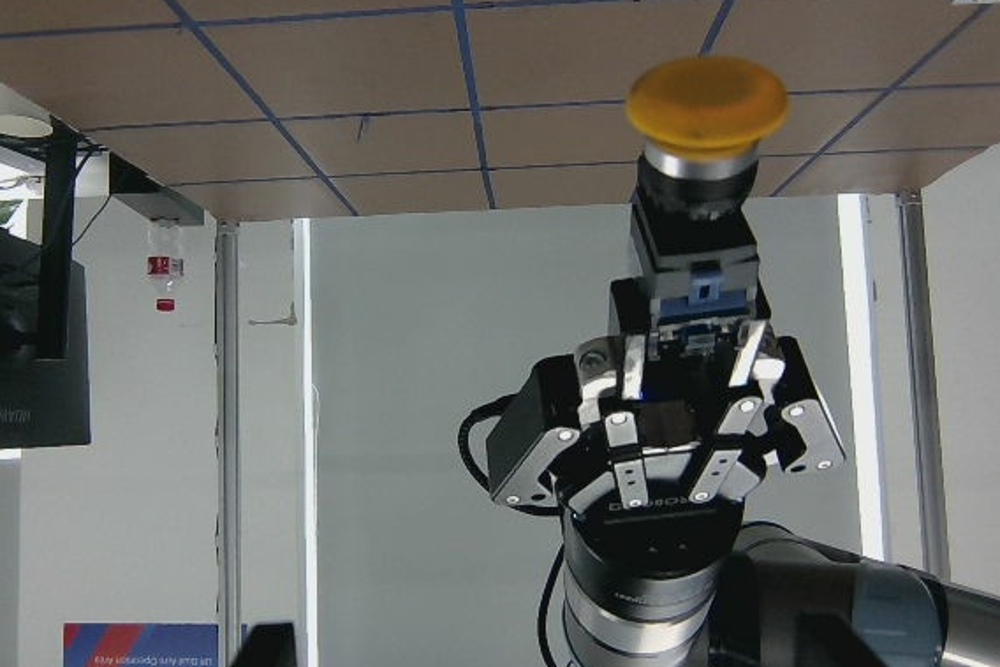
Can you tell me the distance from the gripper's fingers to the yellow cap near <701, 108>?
My estimate: 136 millimetres.
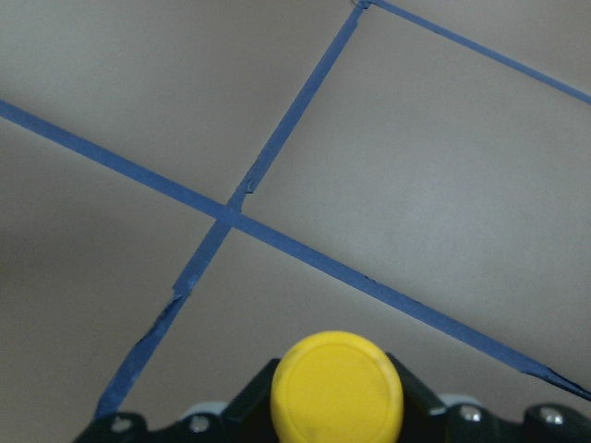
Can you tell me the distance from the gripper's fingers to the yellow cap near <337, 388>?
My estimate: 46 millimetres.
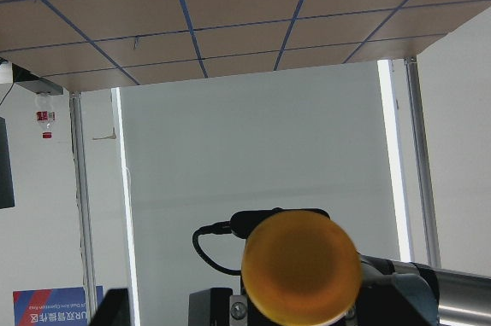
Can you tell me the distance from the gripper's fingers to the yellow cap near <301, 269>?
My estimate: 39 millimetres.
